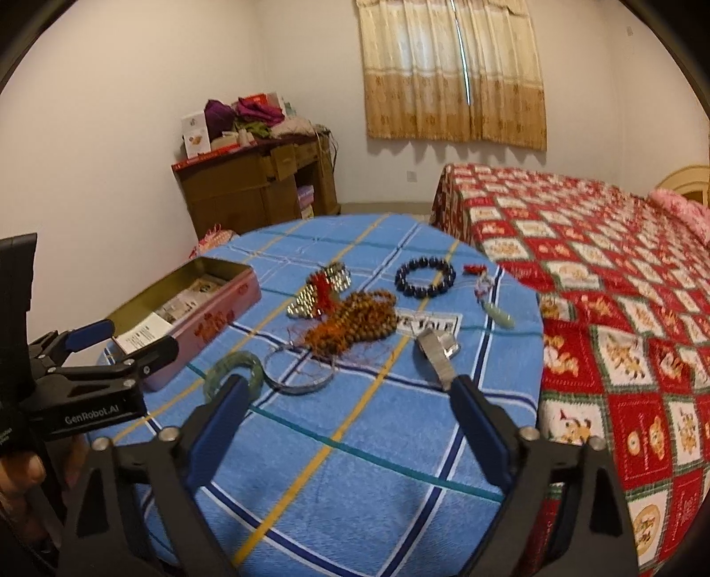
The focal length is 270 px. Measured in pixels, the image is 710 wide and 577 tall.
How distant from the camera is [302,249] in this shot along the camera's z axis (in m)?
0.46

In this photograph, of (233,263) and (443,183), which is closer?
(233,263)

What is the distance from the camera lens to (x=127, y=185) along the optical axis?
0.91 meters

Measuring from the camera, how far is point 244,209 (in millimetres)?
1295

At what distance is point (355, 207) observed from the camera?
2.35 metres

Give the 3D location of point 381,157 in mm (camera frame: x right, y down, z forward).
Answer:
(292, -1211, 2032)

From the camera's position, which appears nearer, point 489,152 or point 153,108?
point 153,108

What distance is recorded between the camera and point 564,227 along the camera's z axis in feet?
1.45

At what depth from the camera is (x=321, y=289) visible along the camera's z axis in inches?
12.36

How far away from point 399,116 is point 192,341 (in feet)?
7.10

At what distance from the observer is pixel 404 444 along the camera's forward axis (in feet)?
0.54

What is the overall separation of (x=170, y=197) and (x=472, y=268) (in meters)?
1.54

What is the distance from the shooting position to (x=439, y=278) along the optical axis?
0.34 metres

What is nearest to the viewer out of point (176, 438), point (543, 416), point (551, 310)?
point (176, 438)

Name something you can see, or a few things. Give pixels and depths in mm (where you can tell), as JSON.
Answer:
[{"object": "round table", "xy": [355, 466], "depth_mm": 155}, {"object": "jade pendant", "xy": [499, 318], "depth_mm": 244}, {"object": "dark bead bracelet", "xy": [425, 278]}, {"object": "thin silver bangle", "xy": [298, 371]}, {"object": "green bangle", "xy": [234, 372]}, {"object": "red patterned quilt", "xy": [621, 289]}]

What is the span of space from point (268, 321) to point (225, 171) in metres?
1.22

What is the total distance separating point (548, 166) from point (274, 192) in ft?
7.18

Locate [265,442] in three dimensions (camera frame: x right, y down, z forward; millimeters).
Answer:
(-60, 104, 178)
